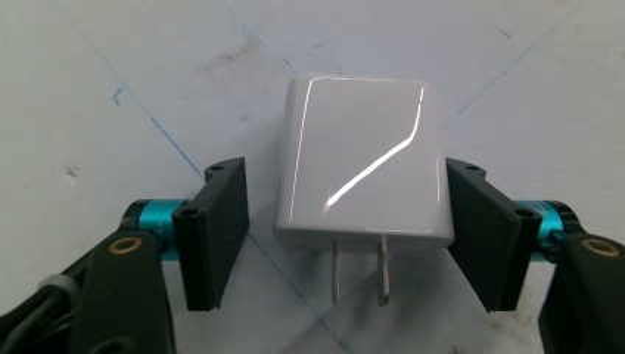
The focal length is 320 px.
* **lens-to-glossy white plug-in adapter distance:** 80 millimeters
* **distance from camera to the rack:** not visible
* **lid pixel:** not visible
